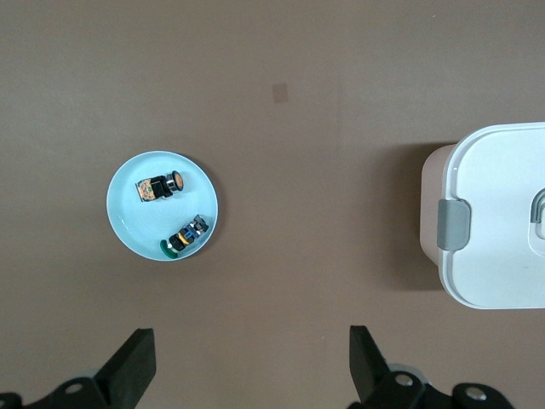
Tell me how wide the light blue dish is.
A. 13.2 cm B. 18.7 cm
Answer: B
